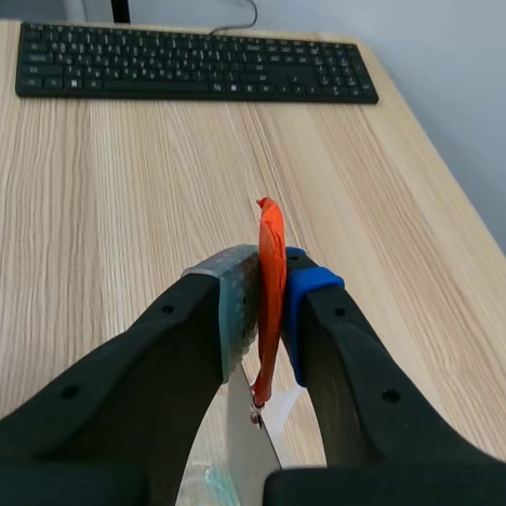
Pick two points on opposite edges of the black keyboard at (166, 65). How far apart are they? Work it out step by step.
True size ≈ 41.2 cm
Endpoints: (16, 59), (369, 75)
Size in the image = √((369 - 16)² + (75 - 59)²) = 353 px
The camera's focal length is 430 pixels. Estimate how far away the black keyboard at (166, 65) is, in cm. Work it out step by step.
Depth = focal length × true size / size in the image = 430 × 41.2 / 353 = 50.2 cm
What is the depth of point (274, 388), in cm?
31.6
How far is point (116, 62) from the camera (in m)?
0.473
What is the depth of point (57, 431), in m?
0.056
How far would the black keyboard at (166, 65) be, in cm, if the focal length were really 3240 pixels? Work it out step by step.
Depth = focal length × true size / size in the image = 3240 × 41.2 / 353 = 378.2 cm
